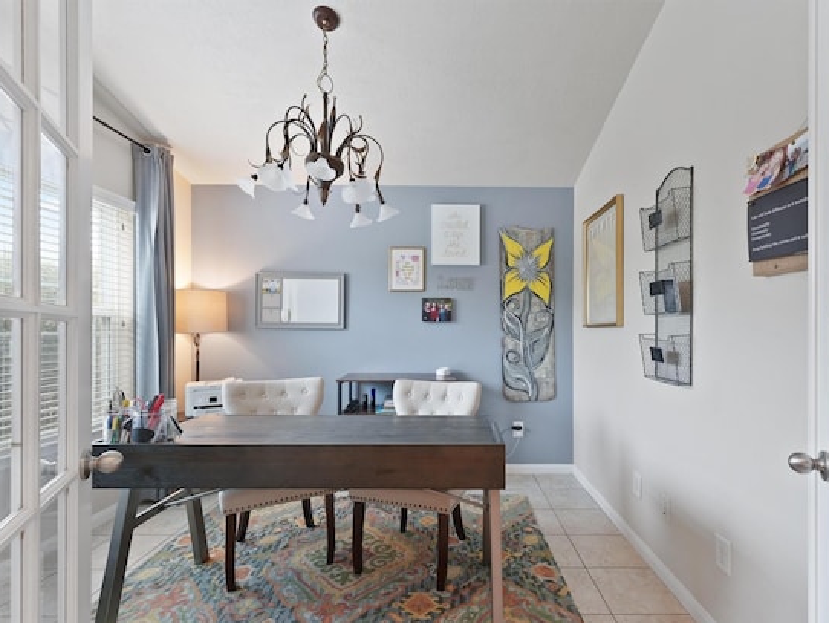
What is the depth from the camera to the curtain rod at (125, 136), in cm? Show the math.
Edge pixels: (93, 116), (150, 152)
Real size parallel to the image plane ≈ 45.6 cm
Apparent size = √((150 - 93)² + (152 - 116)²) = 67 px
Focal length ≈ 390 px
Depth = focal length × real size / apparent size = 390 × 45.6 / 67 = 265.4 cm
